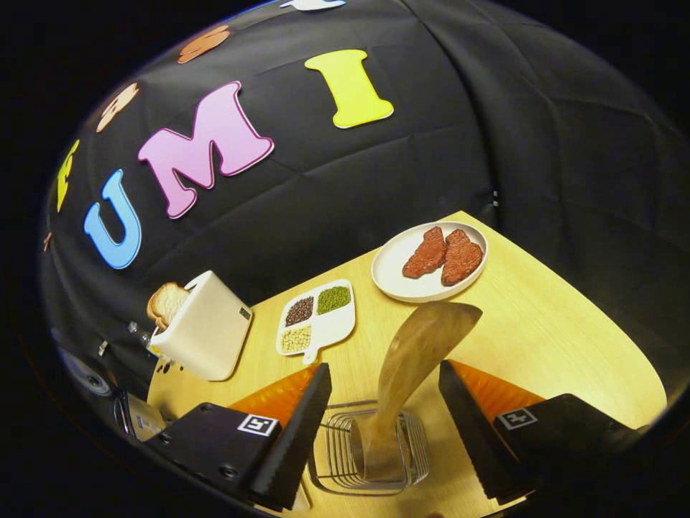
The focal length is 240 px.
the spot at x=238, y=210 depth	0.54m
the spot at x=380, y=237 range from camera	0.66m
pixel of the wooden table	x=558, y=345
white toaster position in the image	x=203, y=334
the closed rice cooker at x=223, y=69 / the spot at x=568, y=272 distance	No closed rice cooker in view
